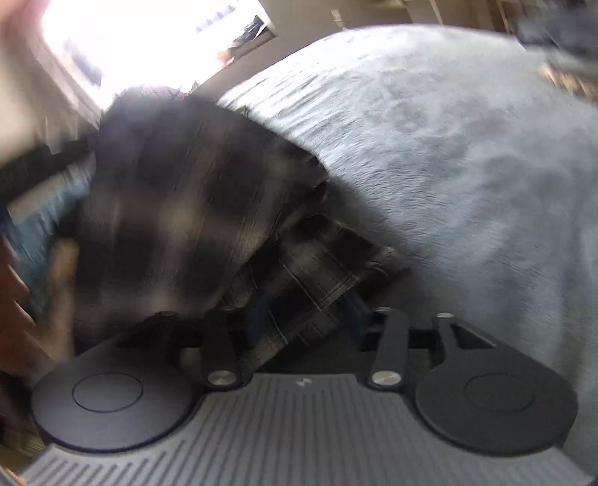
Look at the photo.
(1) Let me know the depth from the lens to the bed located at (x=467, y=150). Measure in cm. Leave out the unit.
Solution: 18.7
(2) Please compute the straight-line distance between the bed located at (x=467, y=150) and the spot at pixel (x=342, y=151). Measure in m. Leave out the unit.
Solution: 0.129
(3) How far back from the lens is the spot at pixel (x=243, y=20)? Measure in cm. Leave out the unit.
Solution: 194.9
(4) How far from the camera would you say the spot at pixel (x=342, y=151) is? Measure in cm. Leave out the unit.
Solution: 27.7
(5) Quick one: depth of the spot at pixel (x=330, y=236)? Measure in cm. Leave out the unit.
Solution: 19.0
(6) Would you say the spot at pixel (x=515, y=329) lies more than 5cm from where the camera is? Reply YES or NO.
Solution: YES
